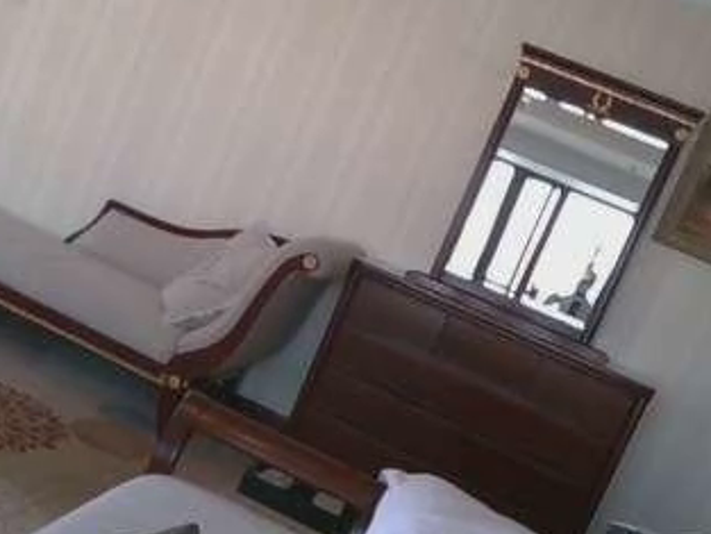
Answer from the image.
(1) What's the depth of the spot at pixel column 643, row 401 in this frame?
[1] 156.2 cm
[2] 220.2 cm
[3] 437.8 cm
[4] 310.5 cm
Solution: 4
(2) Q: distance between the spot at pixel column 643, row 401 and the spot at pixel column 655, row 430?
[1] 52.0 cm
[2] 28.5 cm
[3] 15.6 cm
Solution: 1
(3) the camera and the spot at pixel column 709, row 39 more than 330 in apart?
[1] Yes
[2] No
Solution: 2
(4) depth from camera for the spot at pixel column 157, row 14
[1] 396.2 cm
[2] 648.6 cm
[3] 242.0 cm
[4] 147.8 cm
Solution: 1
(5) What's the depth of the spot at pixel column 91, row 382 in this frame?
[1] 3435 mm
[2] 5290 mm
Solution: 1
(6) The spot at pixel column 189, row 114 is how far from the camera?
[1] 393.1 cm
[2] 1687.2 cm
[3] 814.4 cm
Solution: 1
